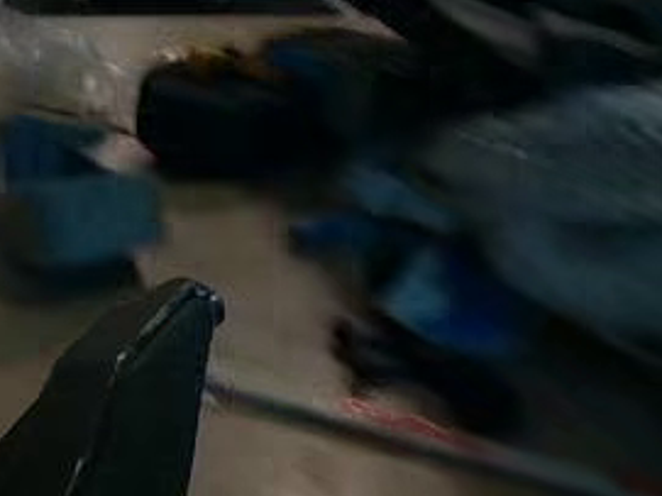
> So how far away from us is pixel (299, 411) in this picture?
31.6 centimetres.
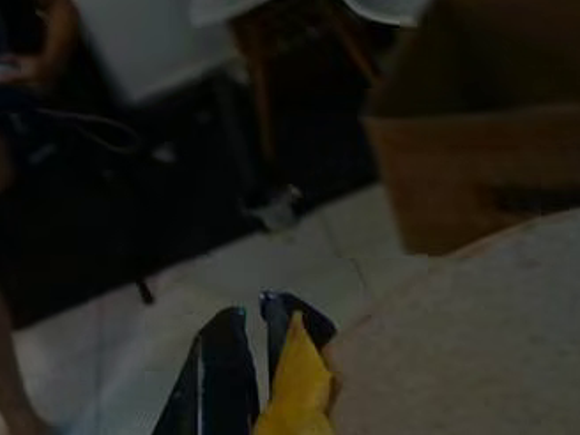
> So how far away from us is pixel (425, 407) in this picture?
6.3 centimetres.
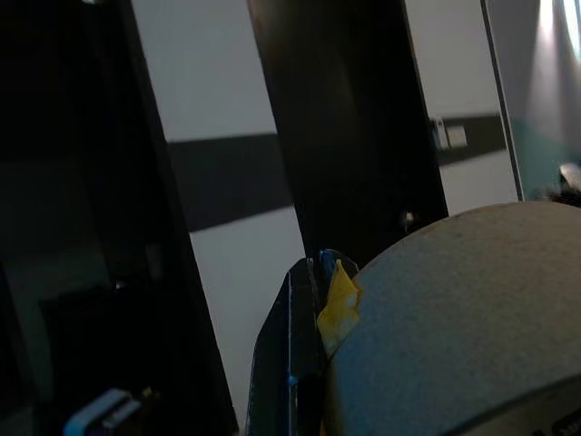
> So how far away from us is pixel (348, 302) in this picture?
7.0 centimetres.
